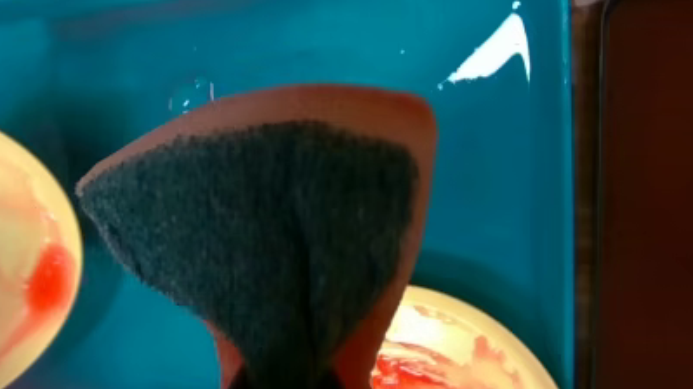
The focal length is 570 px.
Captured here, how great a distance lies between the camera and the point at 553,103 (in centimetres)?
28.7

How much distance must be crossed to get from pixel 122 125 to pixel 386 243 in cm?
29.6

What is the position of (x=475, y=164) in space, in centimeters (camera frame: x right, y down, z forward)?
(6.7, -1.6, 30.5)

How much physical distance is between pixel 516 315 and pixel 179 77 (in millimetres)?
234

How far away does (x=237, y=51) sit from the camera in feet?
1.051

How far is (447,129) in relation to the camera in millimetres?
305

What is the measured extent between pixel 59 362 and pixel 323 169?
381 millimetres

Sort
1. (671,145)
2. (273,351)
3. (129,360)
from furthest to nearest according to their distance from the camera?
(129,360) → (671,145) → (273,351)

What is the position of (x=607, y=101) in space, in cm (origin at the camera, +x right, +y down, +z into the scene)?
(12.5, -4.5, 28.7)

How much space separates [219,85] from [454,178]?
143 mm

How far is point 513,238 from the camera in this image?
0.307 metres

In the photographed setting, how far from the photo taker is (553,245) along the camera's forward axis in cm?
30.0

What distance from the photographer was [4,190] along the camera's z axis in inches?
10.34

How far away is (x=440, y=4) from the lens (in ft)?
0.971

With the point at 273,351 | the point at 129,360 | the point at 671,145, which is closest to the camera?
the point at 273,351

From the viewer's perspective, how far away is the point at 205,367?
35.8cm

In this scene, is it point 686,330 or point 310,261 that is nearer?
point 310,261

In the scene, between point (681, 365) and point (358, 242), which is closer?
point (358, 242)

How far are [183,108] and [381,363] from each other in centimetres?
18.8

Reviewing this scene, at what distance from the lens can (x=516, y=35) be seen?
0.957ft

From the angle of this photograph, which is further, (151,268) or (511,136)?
(511,136)

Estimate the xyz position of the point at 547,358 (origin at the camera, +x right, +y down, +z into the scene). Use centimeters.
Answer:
(10.5, 8.6, 31.1)

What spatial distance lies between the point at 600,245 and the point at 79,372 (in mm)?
341
